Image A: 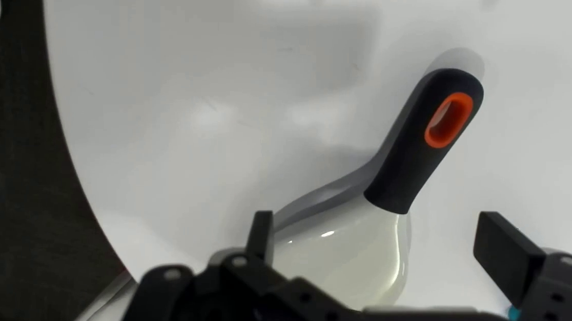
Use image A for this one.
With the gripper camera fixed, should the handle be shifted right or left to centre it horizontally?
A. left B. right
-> A
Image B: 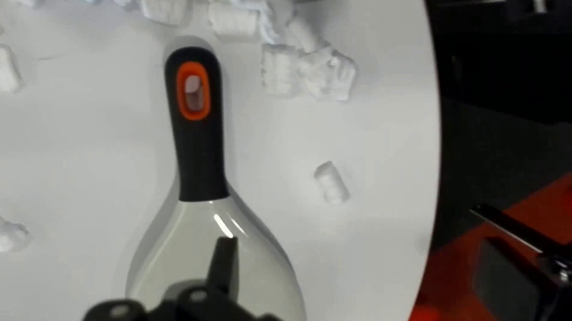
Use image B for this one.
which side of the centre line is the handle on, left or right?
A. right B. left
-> B
